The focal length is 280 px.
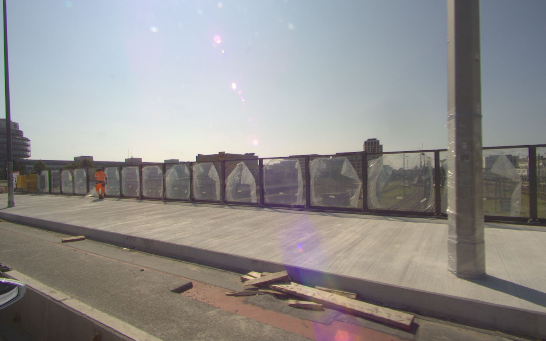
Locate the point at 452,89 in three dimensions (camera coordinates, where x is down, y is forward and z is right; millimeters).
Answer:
(-1123, 3768, 2417)

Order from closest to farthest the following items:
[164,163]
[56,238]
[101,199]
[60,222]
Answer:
[56,238], [60,222], [164,163], [101,199]

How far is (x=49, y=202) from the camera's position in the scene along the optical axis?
1438cm

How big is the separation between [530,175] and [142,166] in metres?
15.9

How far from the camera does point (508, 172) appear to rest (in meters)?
7.00

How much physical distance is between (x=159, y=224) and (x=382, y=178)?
22.0ft

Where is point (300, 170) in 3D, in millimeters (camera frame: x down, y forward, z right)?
(-185, 10052, 961)

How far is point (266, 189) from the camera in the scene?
1092 centimetres

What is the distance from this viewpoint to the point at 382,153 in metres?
8.59

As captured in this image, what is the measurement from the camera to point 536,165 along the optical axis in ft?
21.8

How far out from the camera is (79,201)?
14608 millimetres

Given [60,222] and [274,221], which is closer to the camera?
[274,221]

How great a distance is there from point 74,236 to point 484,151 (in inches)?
355

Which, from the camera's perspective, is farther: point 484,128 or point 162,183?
point 162,183

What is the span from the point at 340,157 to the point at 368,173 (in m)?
1.03

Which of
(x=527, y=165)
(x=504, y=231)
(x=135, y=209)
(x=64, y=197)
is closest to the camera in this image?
(x=504, y=231)

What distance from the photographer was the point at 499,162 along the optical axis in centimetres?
704

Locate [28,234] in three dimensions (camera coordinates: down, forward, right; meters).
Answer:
(1.64, 8.17, -7.15)

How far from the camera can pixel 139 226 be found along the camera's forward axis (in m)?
7.57

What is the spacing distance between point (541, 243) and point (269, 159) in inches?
308

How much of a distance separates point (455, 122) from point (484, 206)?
43.6 inches

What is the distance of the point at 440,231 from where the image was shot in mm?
6080

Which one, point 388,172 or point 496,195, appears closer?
point 496,195
